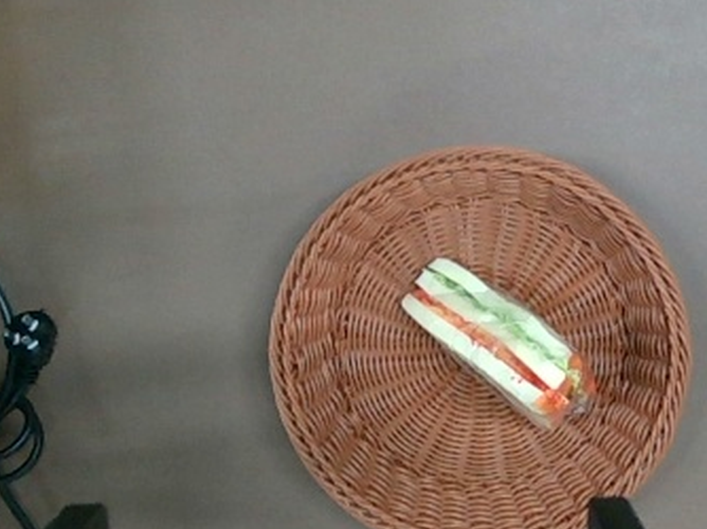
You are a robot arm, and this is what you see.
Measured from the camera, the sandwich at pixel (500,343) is 524mm away.
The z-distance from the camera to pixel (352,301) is 624mm.
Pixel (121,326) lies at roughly 665mm from the camera.
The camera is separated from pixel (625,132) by 585mm.
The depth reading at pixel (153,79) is 635mm.
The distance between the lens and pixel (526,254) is 597mm.
